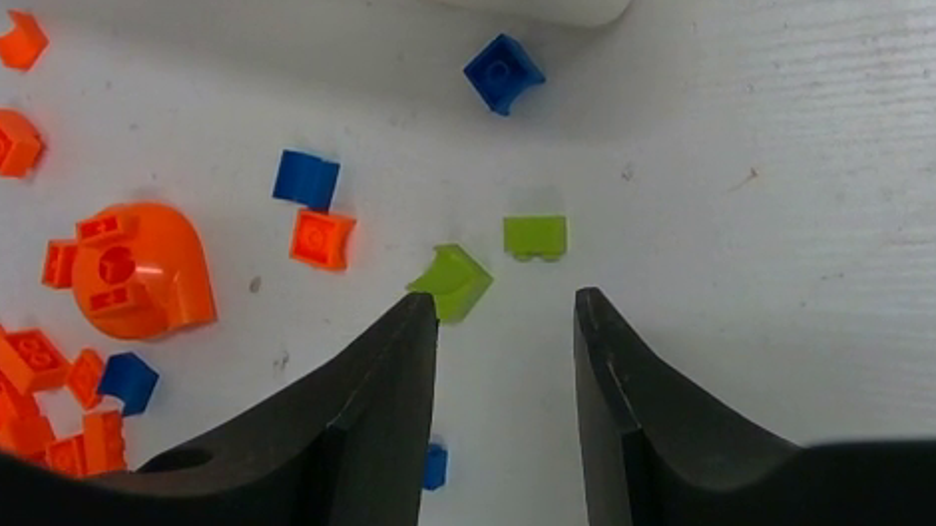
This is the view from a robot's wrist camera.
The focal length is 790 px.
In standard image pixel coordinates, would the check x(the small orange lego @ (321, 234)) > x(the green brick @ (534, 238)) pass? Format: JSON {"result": "no"}
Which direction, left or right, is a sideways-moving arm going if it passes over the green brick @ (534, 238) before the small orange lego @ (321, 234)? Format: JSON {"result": "left"}
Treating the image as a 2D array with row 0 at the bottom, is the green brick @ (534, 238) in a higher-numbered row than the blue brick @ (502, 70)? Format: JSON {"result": "no"}
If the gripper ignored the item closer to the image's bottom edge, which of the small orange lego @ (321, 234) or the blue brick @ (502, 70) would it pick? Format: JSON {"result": "the blue brick"}
